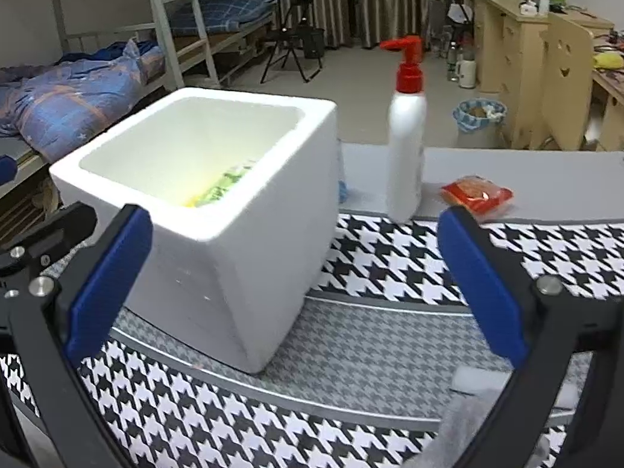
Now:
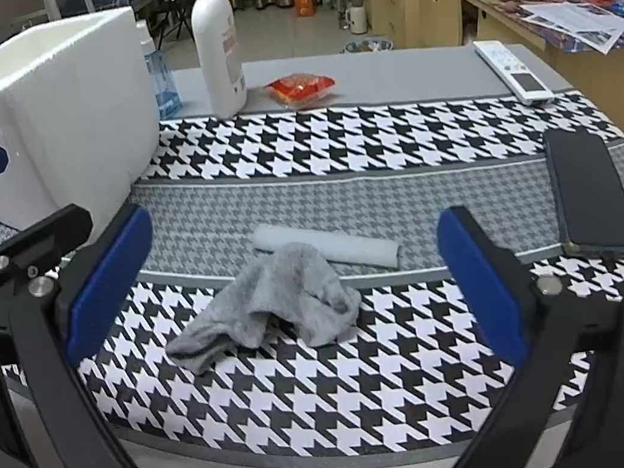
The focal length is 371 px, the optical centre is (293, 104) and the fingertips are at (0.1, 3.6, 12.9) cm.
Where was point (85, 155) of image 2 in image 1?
[277, 284]
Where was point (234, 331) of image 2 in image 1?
out of view
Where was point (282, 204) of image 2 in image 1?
[473, 339]
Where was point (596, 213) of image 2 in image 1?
out of view
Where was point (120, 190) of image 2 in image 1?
[296, 308]
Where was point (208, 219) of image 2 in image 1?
[398, 352]
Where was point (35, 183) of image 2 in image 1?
[223, 324]
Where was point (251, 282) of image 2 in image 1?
[455, 431]
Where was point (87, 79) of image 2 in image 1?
[289, 205]
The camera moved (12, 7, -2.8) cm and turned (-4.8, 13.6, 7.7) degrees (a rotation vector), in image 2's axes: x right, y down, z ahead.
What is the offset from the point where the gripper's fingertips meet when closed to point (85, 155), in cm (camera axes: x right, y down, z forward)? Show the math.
Same point in image 1: (277, 284)
Lens distortion: too large to triangulate
Depth by eye ≈ 27.2 cm
Right of the camera ≈ -17.3 cm
Down from the camera ≈ 4.3 cm
Offset = (right, down, depth) - fingertips = (-17.3, 4.3, 27.2) - (0.1, 3.6, 12.9) = (-17.4, 0.7, 14.3) cm
Between the fingers? no
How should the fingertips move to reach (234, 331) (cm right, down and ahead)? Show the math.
Same point in image 1: out of view, so can't triangulate
Depth by eye ≈ 17.8 cm
Right of the camera ≈ -3.3 cm
Down from the camera ≈ 12.7 cm
Offset = (right, down, depth) - fingertips = (-3.3, 12.7, 17.8) - (0.1, 3.6, 12.9) = (-3.4, 9.1, 4.9) cm
Between the fingers? no
